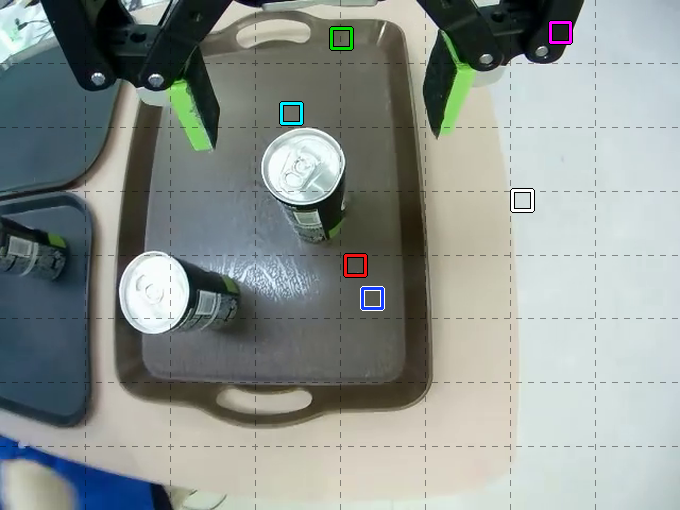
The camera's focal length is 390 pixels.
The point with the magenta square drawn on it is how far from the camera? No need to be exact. approximately 0.08 metres
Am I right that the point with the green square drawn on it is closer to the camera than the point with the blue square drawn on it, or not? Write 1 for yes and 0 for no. 0
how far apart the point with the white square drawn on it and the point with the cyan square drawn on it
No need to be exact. approximately 0.25 metres
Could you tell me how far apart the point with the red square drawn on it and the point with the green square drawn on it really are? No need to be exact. approximately 0.25 metres
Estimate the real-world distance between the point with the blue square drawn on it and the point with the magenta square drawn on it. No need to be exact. approximately 0.28 metres
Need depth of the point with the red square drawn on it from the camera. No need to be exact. approximately 0.34 metres
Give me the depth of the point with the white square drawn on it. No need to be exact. approximately 0.35 metres
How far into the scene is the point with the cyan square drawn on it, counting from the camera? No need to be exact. approximately 0.37 metres
